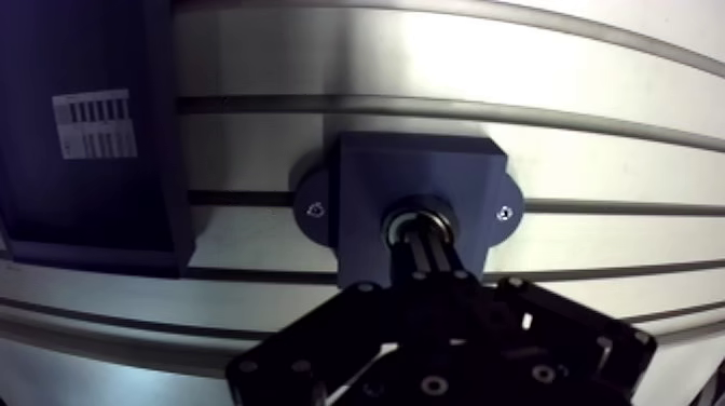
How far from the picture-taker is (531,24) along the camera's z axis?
0.17 meters

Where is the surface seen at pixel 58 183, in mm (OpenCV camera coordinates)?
(-164, -14, 194)

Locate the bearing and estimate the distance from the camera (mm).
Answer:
(408, 221), 178 mm

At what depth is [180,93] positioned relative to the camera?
0.600 ft

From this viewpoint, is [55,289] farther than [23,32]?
Yes

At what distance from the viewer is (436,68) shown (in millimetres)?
179

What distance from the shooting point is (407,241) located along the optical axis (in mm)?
168

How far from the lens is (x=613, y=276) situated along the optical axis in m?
0.24

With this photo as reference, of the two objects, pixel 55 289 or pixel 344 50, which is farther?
pixel 55 289

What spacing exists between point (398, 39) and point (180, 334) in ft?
0.75

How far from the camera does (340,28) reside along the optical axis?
17.0cm

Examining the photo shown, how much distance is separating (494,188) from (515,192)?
28 millimetres

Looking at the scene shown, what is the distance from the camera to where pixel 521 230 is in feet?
0.73

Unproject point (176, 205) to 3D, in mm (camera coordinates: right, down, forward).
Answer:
(-83, -1, 190)

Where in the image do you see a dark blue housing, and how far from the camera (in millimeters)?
(421, 173), 177 millimeters

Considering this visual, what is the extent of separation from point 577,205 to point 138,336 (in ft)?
1.00

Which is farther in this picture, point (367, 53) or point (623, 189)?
point (623, 189)

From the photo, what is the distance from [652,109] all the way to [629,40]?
42 millimetres

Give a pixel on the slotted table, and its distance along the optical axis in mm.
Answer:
[604,140], 194 mm

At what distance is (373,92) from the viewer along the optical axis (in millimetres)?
184
